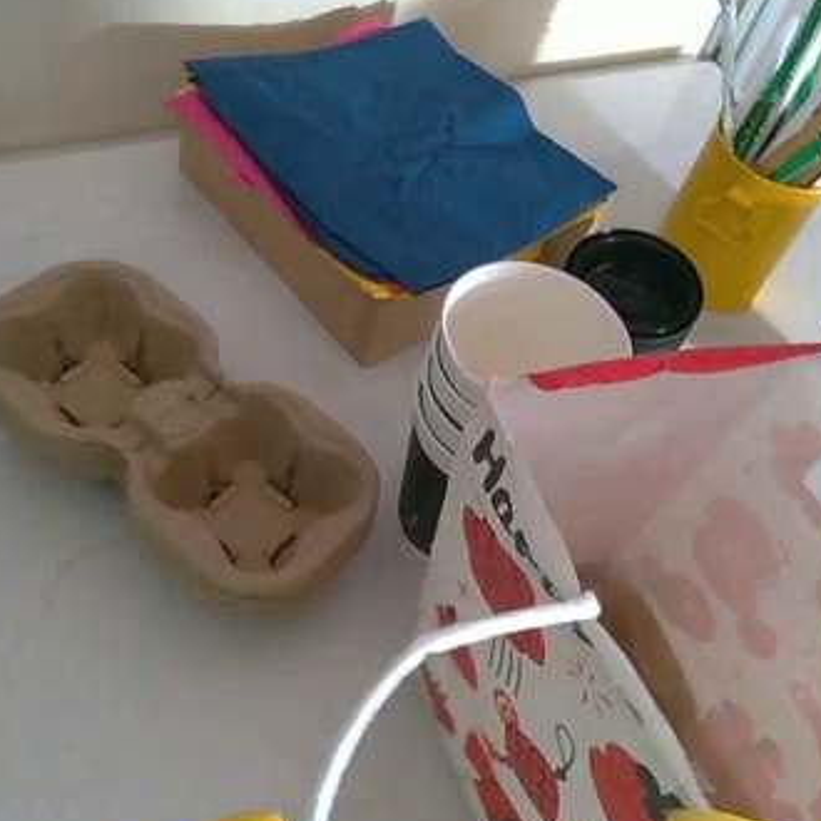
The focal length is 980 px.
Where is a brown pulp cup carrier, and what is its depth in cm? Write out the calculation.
Location: (90, 361)
Edge pixels: (9, 294), (342, 567)
Size in the image = sqrt((342 - 9)^2 + (567 - 294)^2) = 431 px
Physical size: about 21.5 cm
Depth = focal length * physical size / size in the image = 980 * 21.5 / 431 = 48.9 cm
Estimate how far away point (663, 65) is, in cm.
90.7
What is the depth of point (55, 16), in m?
0.60
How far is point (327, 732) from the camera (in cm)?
47.3
